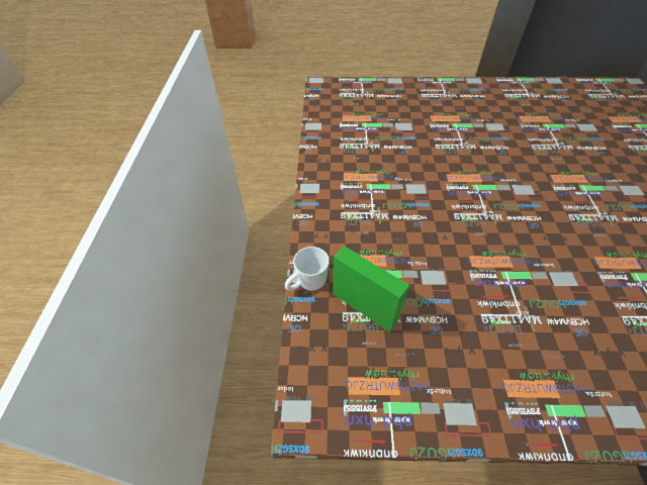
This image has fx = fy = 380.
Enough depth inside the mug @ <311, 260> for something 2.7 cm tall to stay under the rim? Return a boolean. true
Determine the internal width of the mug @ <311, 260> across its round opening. 6.8 cm
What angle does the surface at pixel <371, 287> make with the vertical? 1°
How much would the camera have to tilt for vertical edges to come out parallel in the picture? 51°
